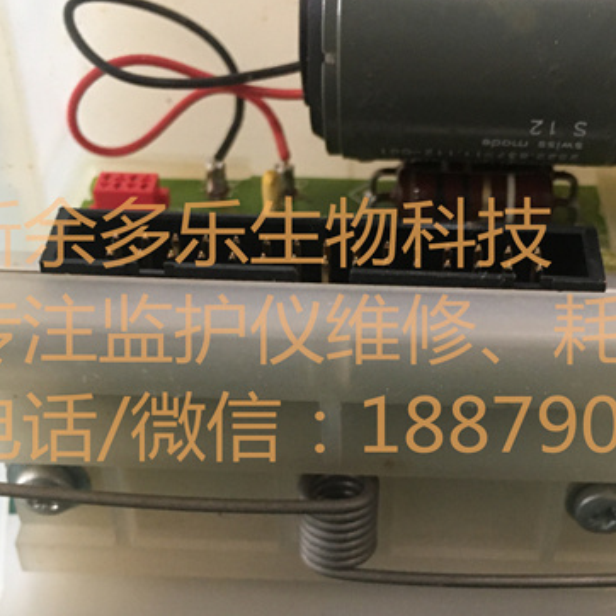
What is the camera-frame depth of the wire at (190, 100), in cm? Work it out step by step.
Edge pixels: (71, 91), (301, 101)
Real size parallel to the image plane: about 2.2 cm
Size in the image = sqrt((301 - 71)^2 + (101 - 91)^2) = 230 px
Focal length: about 1140 px
Distance = focal length * real size / size in the image = 1140 * 2.2 / 230 = 10.9 cm
